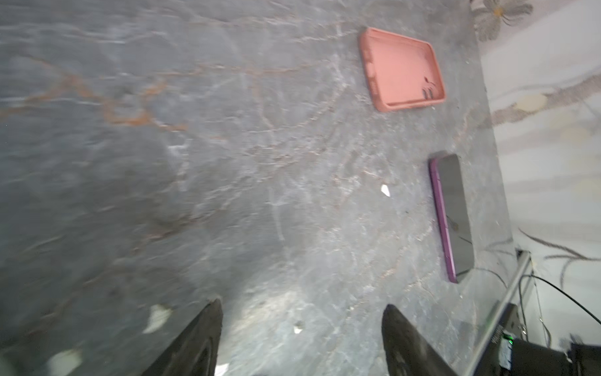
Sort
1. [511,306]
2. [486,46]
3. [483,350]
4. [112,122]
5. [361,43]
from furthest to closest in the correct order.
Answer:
[486,46] > [511,306] > [483,350] > [361,43] > [112,122]

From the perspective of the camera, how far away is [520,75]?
48.4 cm

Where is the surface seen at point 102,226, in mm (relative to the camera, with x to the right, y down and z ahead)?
(-83, 15, 93)

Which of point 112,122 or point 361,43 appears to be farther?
point 361,43

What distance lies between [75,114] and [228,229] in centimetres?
7.9

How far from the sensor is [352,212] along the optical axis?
18.3 centimetres

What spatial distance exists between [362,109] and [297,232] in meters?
0.126

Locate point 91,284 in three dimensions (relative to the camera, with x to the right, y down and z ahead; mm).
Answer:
(-84, 36, 90)

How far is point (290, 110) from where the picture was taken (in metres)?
0.156

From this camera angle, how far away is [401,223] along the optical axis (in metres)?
0.223

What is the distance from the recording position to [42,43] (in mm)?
89

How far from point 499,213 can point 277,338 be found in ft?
1.596

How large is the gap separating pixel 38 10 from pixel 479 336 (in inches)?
19.22

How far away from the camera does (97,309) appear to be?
0.294 feet

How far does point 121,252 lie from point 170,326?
38 millimetres

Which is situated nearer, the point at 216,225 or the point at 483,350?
the point at 216,225

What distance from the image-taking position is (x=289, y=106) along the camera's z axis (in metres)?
0.156

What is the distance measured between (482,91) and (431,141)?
288 millimetres

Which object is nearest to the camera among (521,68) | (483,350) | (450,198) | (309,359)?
(309,359)

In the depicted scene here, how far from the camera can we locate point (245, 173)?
0.434ft

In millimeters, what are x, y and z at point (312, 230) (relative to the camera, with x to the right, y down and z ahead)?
(9, 28, 157)

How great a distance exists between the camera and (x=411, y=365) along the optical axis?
2.68 inches

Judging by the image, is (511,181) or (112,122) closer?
(112,122)
